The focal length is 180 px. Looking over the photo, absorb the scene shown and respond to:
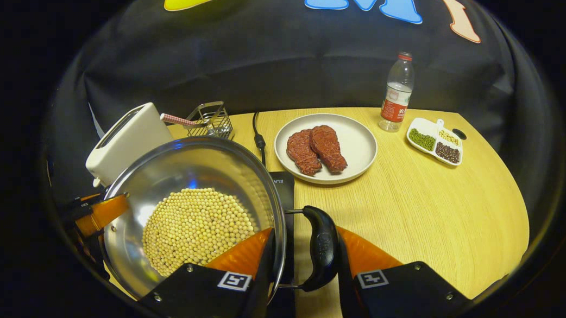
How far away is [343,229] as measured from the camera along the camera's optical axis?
0.406 feet

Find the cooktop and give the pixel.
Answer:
(283, 182)

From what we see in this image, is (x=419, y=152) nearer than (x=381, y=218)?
No

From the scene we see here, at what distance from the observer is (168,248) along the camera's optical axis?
16.5cm

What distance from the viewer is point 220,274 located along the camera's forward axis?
6.5cm

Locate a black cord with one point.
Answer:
[258, 139]

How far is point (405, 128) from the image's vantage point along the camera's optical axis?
379 millimetres

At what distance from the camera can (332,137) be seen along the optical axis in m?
0.352

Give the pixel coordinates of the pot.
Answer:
[196,169]

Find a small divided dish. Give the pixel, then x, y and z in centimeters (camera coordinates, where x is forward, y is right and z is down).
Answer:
(435,147), at (28.8, 35.0, -3.2)

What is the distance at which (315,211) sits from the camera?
134 millimetres

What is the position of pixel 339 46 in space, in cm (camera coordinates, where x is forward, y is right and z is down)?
(34.7, 13.7, -33.5)

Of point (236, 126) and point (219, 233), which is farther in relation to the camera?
point (236, 126)

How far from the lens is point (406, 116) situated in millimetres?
421

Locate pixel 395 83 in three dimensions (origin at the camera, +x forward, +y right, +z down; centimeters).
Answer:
(28.9, 24.2, -19.0)

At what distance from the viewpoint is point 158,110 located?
18.48 inches

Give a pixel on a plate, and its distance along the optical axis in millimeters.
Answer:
[359,150], 337 millimeters

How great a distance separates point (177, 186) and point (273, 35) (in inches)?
17.20

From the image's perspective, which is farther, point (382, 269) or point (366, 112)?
point (366, 112)

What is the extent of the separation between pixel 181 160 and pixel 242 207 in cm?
12.4

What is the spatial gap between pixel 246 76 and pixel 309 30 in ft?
0.729

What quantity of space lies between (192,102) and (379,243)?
61.5cm

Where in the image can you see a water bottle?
[397, 93]
